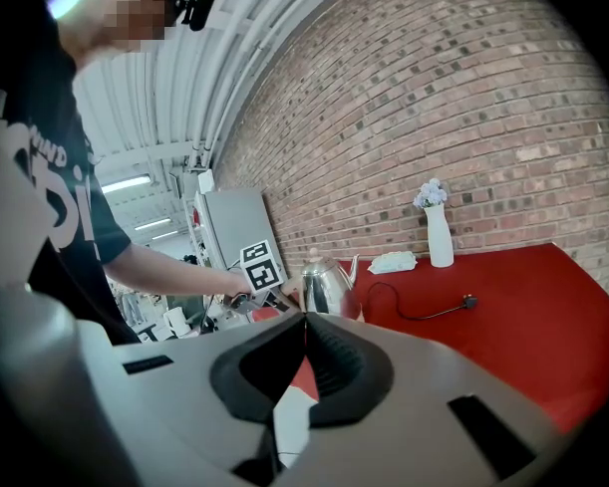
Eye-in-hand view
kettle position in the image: [329, 285]
